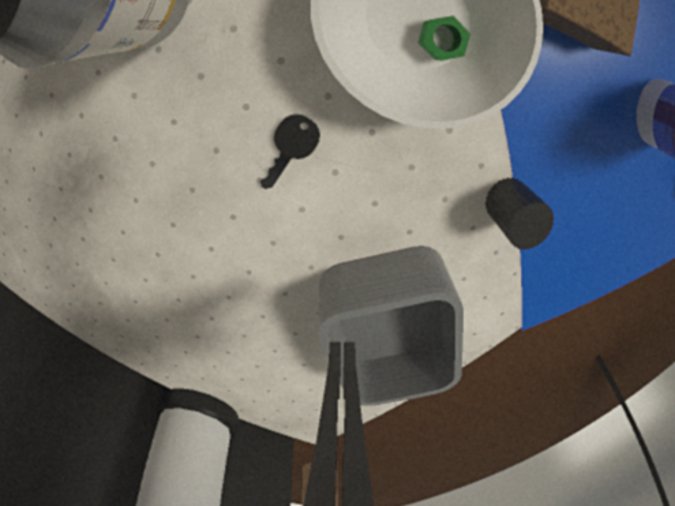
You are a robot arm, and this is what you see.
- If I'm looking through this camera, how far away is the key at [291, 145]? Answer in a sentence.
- The z-distance from the camera to the key at [291, 145] is 15 cm.
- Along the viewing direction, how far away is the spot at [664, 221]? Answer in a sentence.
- Seen from the camera, the spot at [664, 221] lies at a depth of 18 cm.
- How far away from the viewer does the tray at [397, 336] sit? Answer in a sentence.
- From the viewpoint of this photo, the tray at [397, 336] is 23 cm away.
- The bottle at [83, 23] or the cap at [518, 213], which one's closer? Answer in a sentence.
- In the depth comparison of the cap at [518, 213] and the bottle at [83, 23], the closer one is the bottle.
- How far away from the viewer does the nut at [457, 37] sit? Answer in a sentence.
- The distance between the camera and the nut at [457, 37] comes out to 12 cm.
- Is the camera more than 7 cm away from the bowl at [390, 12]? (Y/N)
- Y
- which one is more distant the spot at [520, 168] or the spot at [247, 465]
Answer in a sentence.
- Between the spot at [520, 168] and the spot at [247, 465], the one lying at greater depth is the spot at [247, 465].
